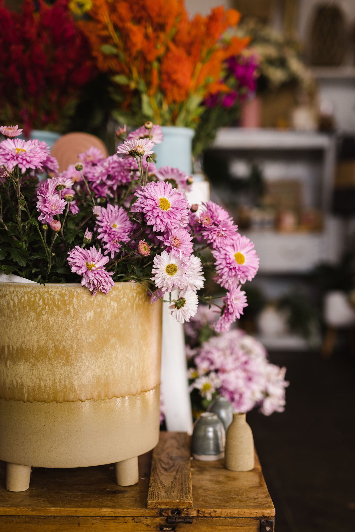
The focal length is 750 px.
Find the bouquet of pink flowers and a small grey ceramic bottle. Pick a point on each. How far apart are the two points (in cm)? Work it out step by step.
Bouquet of pink flowers: pixel (237, 373), depth ~ 133.1 cm
Small grey ceramic bottle: pixel (208, 438), depth ~ 108.4 cm
Offset across the image ~ 8.5 cm
Depth offset = 133.1 - 108.4 = 24.7 cm
Total distance = sqrt(offset across the image**2 + depth offset**2) = sqrt(8.5**2 + 24.7**2) = 26.1 cm
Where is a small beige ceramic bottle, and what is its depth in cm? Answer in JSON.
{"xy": [239, 445], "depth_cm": 104.4}
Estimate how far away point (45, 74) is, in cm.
118.5
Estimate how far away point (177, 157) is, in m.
1.199
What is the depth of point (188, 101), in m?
1.212
